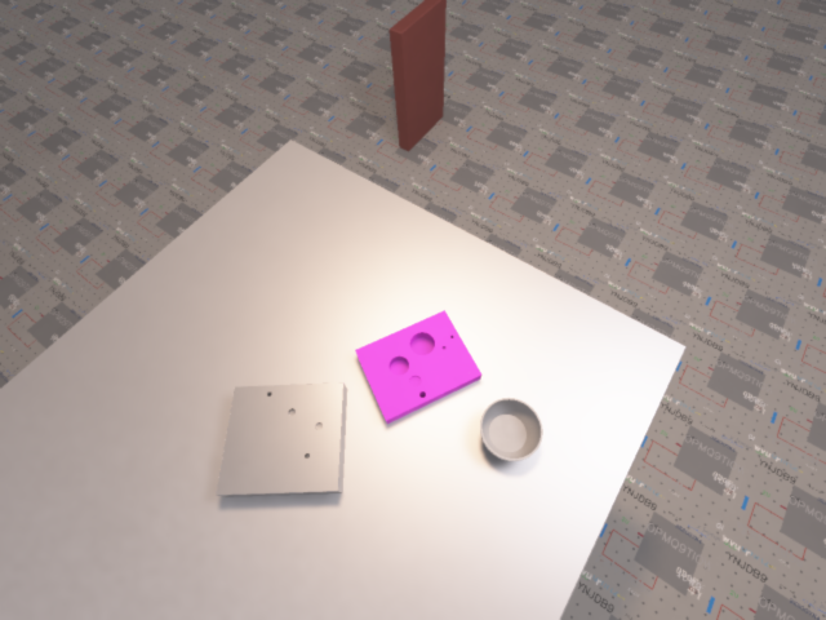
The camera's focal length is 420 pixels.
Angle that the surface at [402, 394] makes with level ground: 0 deg
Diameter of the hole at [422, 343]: 1.4 in
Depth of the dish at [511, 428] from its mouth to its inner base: 1.2 in
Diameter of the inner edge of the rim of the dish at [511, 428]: 2.8 in
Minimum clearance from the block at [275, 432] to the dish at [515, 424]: 6.8 in
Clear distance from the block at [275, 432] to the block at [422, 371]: 1.2 in
